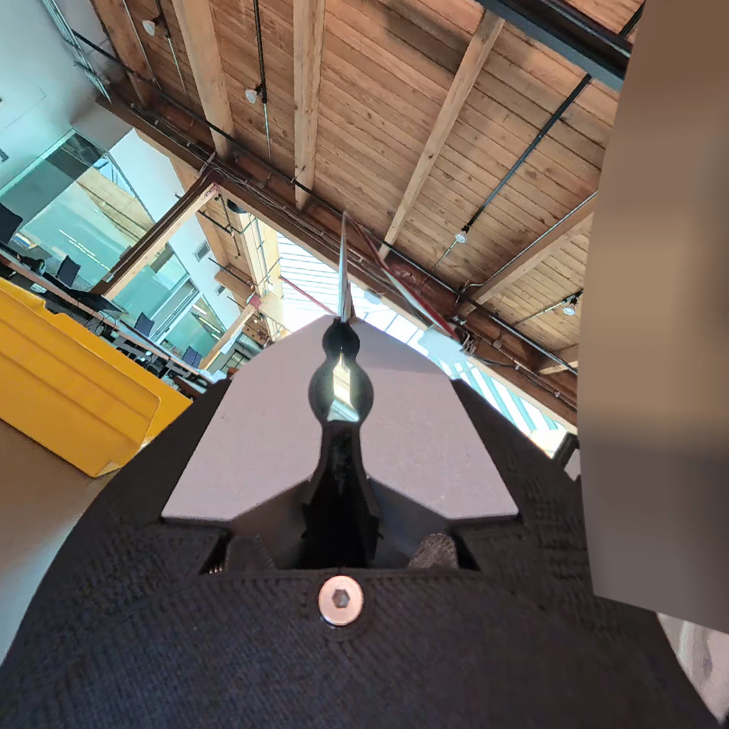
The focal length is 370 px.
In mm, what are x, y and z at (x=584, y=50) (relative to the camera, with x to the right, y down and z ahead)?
(1027, -1464, 1705)

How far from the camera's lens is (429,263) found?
452.6 cm

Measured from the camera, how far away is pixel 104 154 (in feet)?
15.229

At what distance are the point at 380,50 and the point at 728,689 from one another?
3.499 m

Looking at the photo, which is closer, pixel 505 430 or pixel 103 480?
pixel 505 430

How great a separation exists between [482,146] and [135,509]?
3.451m

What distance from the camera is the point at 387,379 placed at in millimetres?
95

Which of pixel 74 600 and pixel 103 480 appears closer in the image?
pixel 74 600

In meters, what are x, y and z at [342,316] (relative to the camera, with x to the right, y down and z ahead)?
(-0.007, -0.016, 0.122)

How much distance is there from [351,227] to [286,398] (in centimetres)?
494.5

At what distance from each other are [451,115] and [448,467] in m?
3.080

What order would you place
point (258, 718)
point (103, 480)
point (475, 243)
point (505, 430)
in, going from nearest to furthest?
point (258, 718)
point (505, 430)
point (103, 480)
point (475, 243)

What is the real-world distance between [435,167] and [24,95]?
472.2 cm

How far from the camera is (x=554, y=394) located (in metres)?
4.787

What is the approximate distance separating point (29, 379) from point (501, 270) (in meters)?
4.052

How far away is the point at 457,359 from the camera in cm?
440.5

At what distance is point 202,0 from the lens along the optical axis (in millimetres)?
2996

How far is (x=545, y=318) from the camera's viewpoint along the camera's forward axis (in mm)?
4206

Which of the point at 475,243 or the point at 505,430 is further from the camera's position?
the point at 475,243

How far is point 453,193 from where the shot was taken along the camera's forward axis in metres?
3.423

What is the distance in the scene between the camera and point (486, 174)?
120.57 inches

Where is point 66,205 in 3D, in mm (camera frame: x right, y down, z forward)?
(-3915, -2095, 4550)

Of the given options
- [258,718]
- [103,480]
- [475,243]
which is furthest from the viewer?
[475,243]
